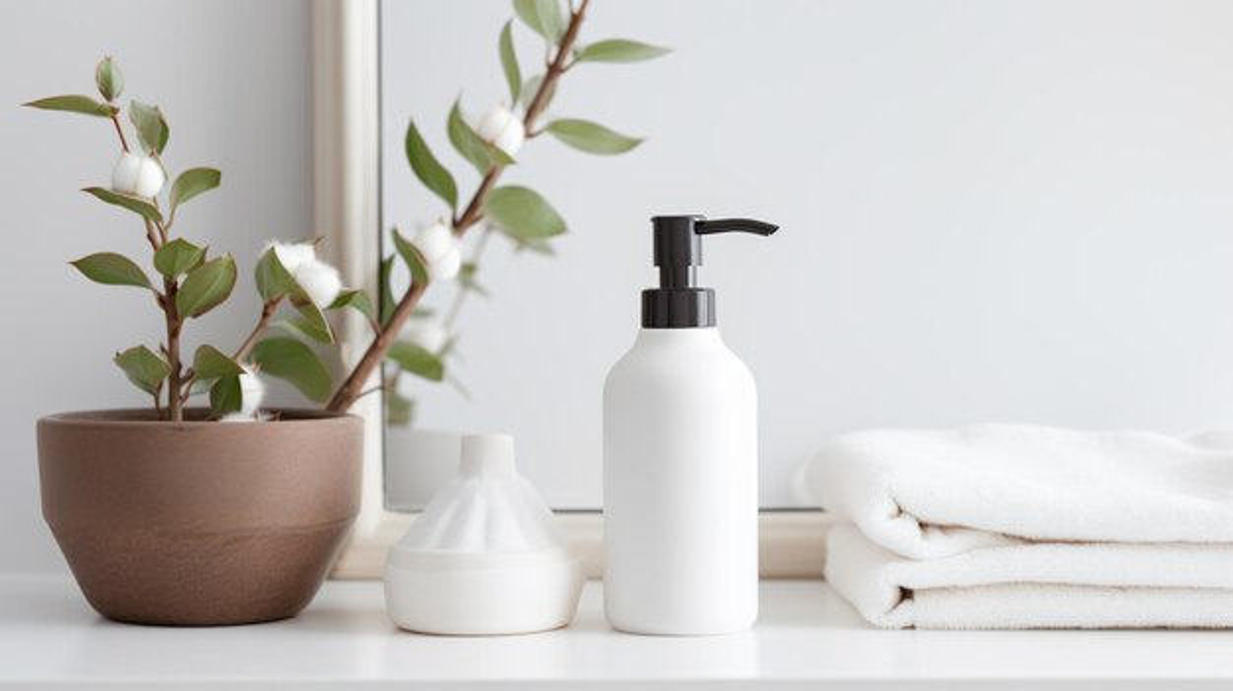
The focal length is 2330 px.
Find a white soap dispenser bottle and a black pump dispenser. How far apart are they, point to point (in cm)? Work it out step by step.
White soap dispenser bottle: pixel (682, 457), depth ≈ 103.2 cm
Black pump dispenser: pixel (682, 270), depth ≈ 104.5 cm
Gap across the image ≈ 8.3 cm
Depth gap = 104.5 - 103.2 = 1.3 cm
Distance = √(gap across the image² + depth gap²) = √(8.3² + 1.3²) = 8.4 cm
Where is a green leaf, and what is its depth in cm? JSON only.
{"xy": [591, 136], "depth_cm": 120.7}
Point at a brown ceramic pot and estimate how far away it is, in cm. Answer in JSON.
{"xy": [199, 512], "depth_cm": 105.1}
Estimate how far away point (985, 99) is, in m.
1.23
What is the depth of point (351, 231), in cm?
121.3
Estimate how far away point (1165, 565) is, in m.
1.04
